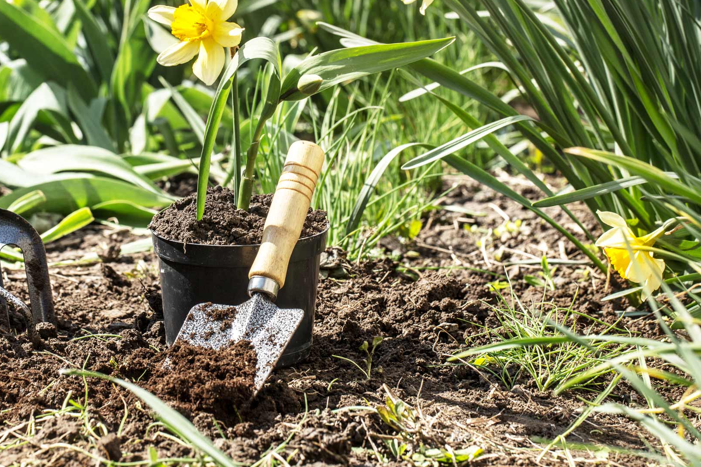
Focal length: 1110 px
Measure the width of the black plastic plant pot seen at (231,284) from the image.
5.0 inches

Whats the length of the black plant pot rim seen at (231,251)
5.4 inches

